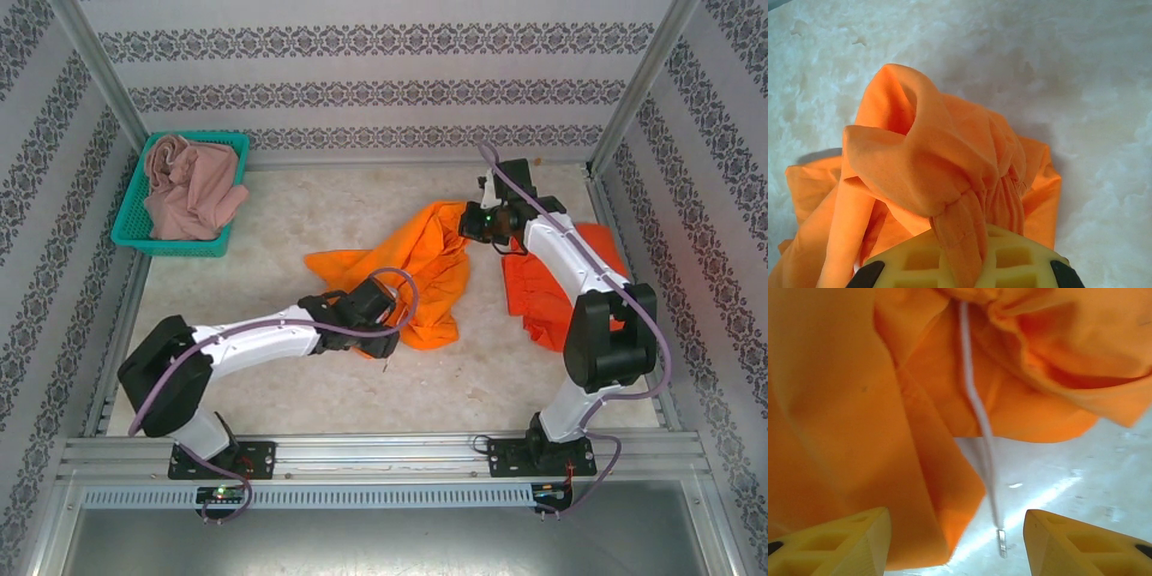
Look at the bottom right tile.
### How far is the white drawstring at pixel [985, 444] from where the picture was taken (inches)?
5.8 inches

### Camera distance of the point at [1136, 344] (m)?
0.091 metres

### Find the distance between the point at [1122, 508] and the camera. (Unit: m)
0.168 metres

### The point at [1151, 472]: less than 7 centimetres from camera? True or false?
false

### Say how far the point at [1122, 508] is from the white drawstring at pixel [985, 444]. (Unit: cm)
11.4 centimetres

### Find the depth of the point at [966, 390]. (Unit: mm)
138 millimetres

